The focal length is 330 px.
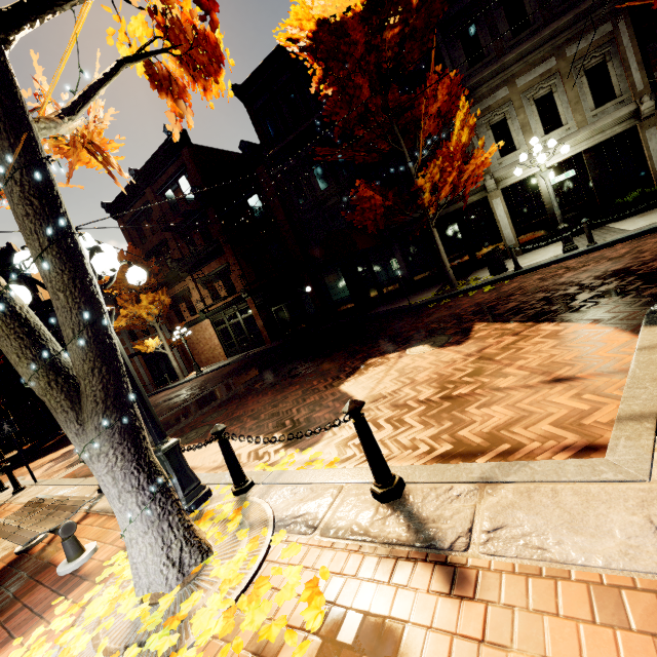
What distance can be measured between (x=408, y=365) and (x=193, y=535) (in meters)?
4.59

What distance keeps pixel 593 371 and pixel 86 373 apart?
4961 mm

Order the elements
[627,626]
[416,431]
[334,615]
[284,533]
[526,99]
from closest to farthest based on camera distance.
[627,626], [334,615], [284,533], [416,431], [526,99]

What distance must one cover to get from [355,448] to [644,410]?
9.10 feet

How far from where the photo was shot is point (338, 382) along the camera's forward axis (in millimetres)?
7328

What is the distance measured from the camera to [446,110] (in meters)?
10.7

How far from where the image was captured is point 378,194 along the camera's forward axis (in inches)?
464

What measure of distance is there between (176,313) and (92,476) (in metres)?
21.3

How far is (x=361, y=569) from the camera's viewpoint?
2.23m

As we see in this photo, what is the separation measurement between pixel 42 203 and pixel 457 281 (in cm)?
1408

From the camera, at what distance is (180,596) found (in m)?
2.63

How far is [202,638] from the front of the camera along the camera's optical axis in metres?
2.17

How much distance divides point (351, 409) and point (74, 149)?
16.1ft

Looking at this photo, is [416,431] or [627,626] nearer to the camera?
[627,626]

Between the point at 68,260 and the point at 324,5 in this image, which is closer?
the point at 68,260

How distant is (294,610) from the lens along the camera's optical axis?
7.04ft

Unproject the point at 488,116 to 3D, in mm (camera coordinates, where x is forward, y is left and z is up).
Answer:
(13602, -6610, 8777)

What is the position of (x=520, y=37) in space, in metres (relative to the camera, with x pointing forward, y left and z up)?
(12.35, -7.24, 10.94)

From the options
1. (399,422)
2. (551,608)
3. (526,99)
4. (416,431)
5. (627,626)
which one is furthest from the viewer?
(526,99)

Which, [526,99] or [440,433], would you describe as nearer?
[440,433]

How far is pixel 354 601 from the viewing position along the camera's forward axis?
2.03m

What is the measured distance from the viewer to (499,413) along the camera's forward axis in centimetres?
358

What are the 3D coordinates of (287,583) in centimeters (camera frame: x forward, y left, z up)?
(231, 29, -180)
